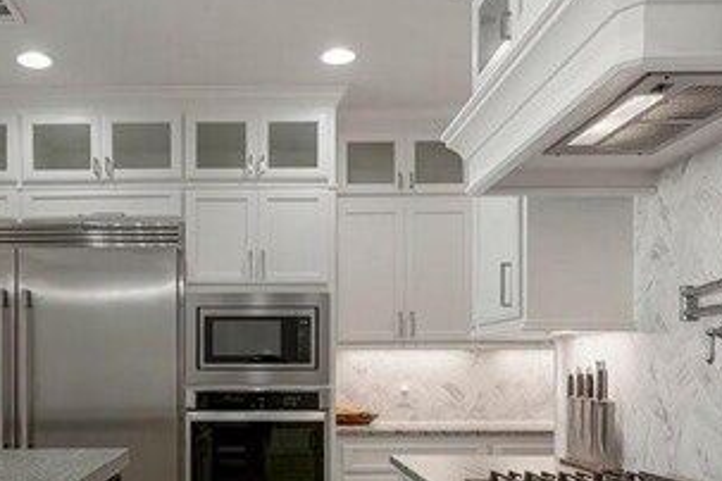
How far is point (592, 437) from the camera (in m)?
2.750
